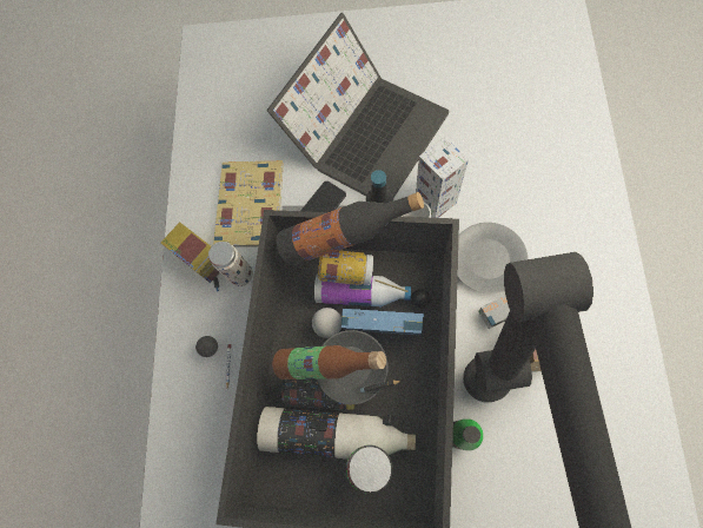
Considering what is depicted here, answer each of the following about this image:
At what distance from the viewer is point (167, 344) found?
1104 millimetres

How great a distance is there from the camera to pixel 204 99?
1.33m

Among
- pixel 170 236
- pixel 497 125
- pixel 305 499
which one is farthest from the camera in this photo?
pixel 497 125

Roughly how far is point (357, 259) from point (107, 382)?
1.23 metres

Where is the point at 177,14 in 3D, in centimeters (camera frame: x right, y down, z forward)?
(-79.8, -113.8, 228.6)

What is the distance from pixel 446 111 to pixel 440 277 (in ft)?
1.45

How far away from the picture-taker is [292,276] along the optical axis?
44.54 inches

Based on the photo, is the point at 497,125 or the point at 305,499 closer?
the point at 305,499

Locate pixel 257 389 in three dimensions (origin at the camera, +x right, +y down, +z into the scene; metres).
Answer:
(-0.193, 0.259, 0.975)

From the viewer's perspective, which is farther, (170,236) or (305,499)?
(170,236)

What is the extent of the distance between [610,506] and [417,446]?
48.3cm

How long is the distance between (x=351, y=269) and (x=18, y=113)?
1998mm

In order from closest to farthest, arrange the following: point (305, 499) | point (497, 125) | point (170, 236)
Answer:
point (305, 499)
point (170, 236)
point (497, 125)

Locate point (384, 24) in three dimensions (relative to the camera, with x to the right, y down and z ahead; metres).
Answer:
(0.092, -0.658, 1.367)

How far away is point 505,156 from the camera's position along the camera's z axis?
119.7 centimetres

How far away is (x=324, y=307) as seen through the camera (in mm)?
1099

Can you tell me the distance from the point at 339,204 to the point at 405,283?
0.26 metres

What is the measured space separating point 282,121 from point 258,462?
754mm

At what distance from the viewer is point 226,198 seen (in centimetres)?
120.7

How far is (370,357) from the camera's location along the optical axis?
807 millimetres

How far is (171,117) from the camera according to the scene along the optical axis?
6.872 feet

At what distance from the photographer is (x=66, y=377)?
5.710ft
